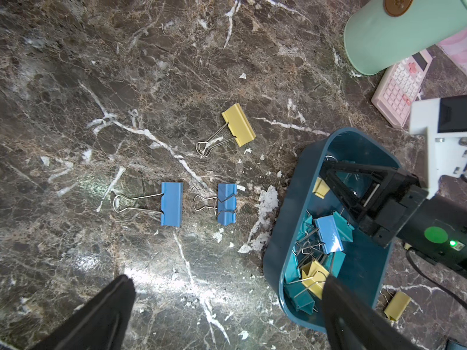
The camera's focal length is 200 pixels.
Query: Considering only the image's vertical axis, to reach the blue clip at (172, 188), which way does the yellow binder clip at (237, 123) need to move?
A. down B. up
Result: A
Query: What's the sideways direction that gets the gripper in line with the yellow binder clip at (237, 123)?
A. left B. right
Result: B
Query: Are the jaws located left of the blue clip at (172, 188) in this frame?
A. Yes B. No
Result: B
